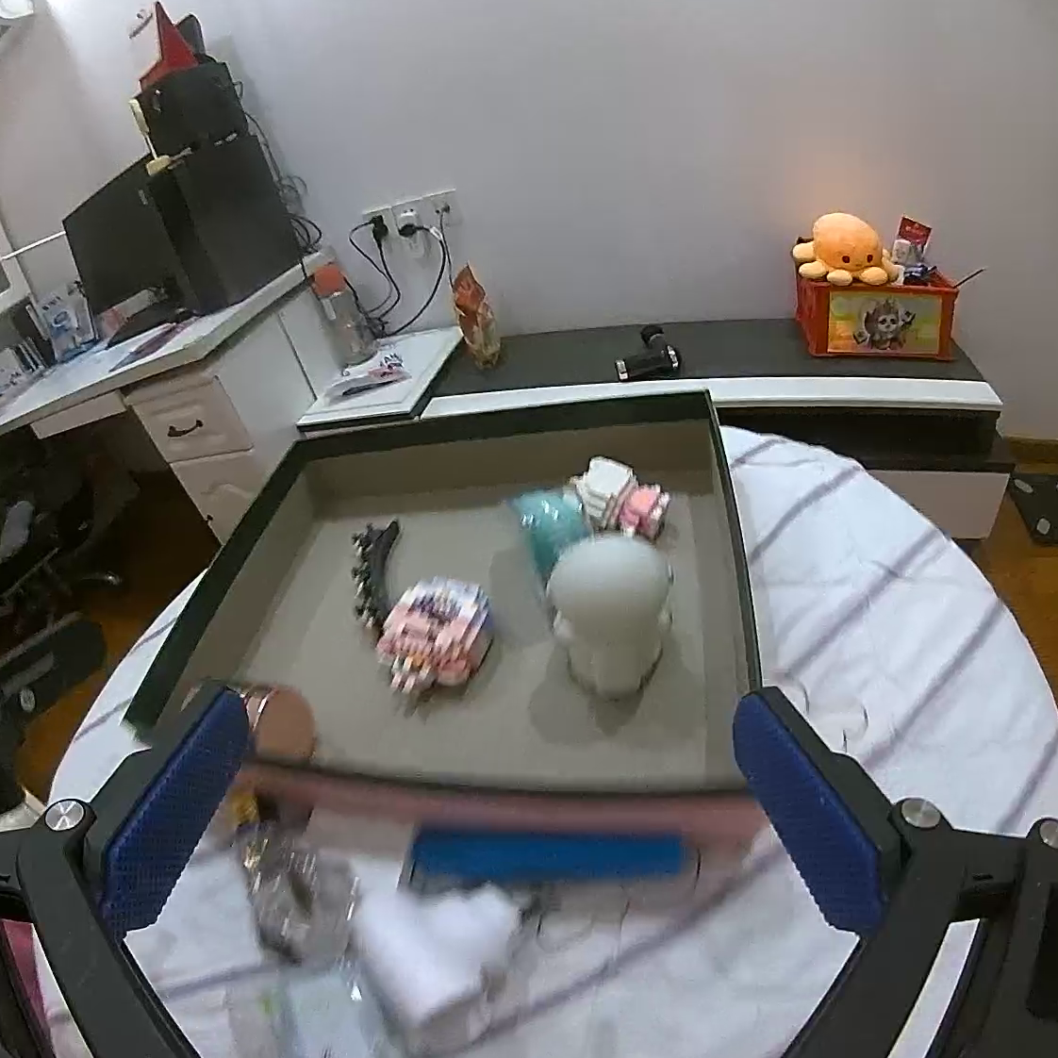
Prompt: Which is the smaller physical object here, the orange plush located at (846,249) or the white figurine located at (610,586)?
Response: the white figurine

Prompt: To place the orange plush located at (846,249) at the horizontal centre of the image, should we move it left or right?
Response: left

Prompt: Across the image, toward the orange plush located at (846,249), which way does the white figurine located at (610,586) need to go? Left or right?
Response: right

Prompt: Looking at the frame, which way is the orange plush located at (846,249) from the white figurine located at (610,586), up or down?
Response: up

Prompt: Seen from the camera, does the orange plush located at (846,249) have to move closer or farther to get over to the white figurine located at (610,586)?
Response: closer

